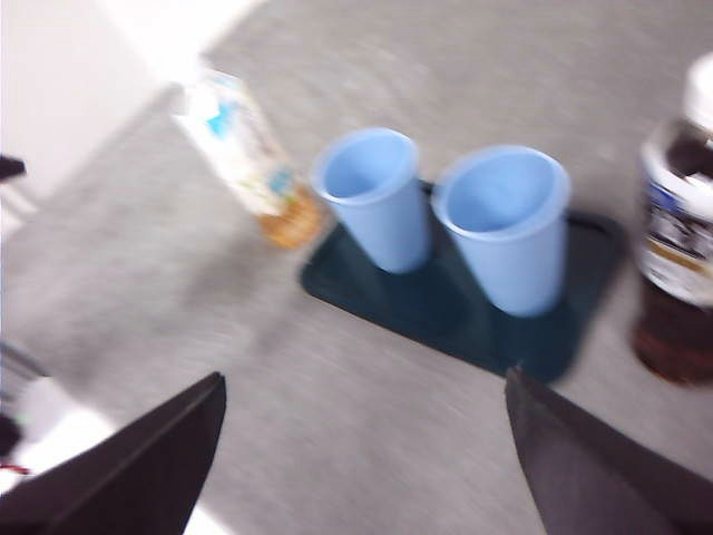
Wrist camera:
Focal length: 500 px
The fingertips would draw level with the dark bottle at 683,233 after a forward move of 11.4 cm.
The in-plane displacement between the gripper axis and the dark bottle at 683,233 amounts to 14.4 cm right and 0.3 cm up.
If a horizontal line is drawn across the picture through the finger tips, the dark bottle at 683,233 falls above it.
